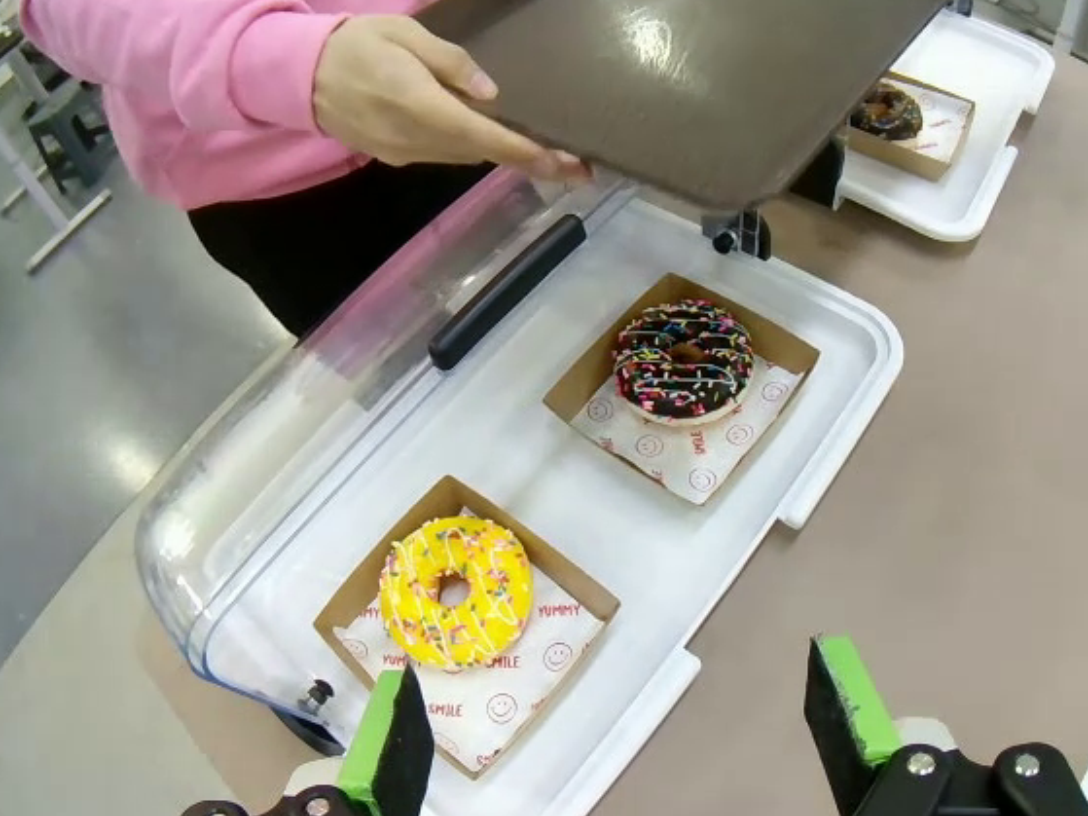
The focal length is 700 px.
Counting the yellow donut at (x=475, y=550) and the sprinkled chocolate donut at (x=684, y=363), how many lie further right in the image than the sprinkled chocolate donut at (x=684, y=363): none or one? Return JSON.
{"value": "none"}

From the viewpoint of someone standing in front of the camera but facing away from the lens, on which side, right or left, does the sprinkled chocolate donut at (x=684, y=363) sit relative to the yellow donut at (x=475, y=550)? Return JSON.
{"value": "right"}

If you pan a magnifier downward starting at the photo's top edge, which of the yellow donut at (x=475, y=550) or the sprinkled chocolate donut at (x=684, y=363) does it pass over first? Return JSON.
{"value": "the sprinkled chocolate donut"}

